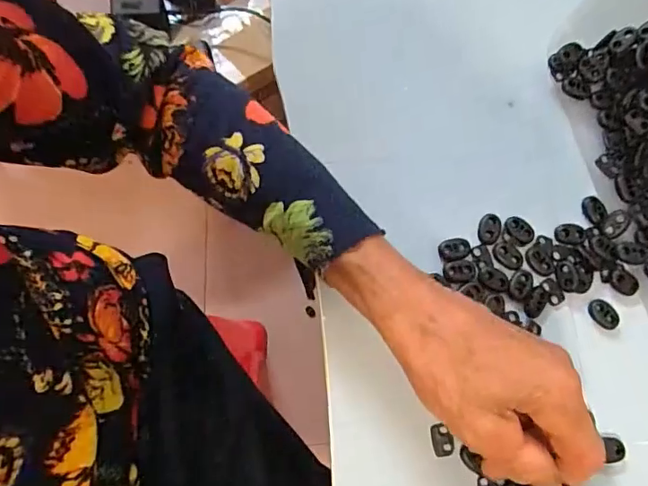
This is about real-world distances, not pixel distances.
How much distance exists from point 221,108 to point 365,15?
226mm

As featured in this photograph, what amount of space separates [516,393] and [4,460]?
0.258m

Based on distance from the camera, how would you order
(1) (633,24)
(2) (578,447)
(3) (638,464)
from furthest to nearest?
(1) (633,24)
(3) (638,464)
(2) (578,447)

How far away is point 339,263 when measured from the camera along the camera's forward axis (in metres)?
0.262

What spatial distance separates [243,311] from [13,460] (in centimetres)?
74.2

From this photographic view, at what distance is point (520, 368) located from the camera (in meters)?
0.224

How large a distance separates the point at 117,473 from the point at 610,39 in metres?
0.466

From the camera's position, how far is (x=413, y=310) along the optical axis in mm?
236

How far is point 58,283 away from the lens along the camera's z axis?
37.5cm

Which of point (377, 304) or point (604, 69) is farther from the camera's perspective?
point (604, 69)

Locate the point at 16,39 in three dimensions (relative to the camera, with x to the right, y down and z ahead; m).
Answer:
(-0.135, -0.090, 0.232)

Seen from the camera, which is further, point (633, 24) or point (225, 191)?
point (633, 24)

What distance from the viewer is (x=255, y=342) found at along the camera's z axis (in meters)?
0.967

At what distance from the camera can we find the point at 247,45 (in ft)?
3.048

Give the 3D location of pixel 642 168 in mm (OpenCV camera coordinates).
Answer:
(225, -53, 343)

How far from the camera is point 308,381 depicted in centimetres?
101.7

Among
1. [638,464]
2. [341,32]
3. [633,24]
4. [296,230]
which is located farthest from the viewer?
[341,32]

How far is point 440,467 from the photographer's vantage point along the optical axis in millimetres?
304

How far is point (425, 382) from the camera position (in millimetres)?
232

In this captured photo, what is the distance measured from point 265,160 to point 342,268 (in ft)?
0.249

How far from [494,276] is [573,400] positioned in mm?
120

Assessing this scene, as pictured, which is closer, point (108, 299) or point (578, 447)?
point (578, 447)

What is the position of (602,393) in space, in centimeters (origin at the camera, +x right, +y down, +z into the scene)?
(18.1, 9.8, 31.7)
